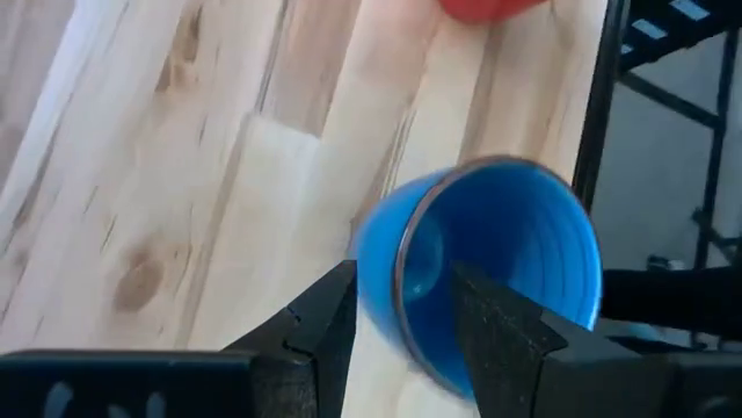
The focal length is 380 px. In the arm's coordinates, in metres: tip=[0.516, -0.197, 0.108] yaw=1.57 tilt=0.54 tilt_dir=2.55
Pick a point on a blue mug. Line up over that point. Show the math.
Blue mug: pixel (490, 214)
Spot straight below the gripper: (399, 275)
Offset right in the image ≈ 0.055 m
Offset up in the image ≈ 0.023 m
Image right, in the arm's axes = (cos(yaw), sin(yaw)) = (cos(1.57), sin(1.57)) = (0.001, 1.000)
Image up, in the arm's axes = (-sin(yaw), cos(yaw)) = (-1.000, 0.001)
Move = offset right × image right + offset up × image up = 0.055 × (0.001, 1.000) + 0.023 × (-1.000, 0.001) = (-0.023, 0.055) m
New position = tip + move = (0.516, -0.197) + (-0.023, 0.055) = (0.493, -0.142) m
Length of the move = √((-0.023)² + 0.055²) = 0.060 m
Lined up before the move (within 0.02 m)? 0.060 ≥ 0.02, so no
